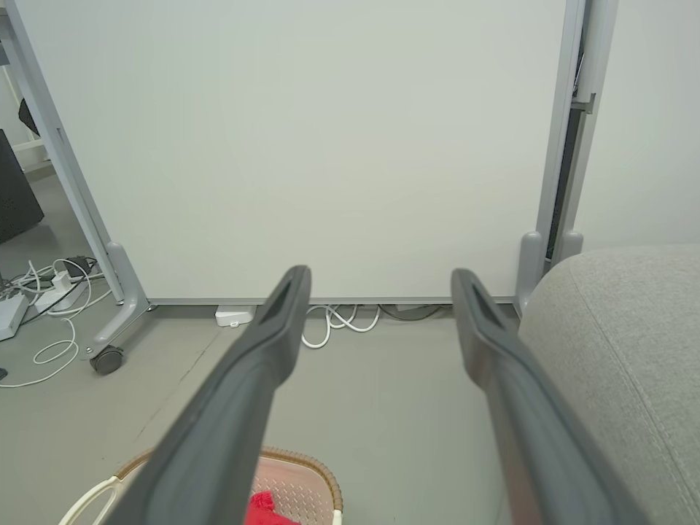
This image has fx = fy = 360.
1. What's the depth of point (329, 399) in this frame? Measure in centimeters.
70.4 centimeters.
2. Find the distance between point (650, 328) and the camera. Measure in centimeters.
28.4 centimeters.
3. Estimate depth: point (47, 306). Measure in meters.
1.126 meters.
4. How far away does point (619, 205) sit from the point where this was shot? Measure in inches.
25.0 inches.
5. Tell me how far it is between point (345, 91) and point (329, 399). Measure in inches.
22.7 inches.
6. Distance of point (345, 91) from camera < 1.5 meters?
Yes.
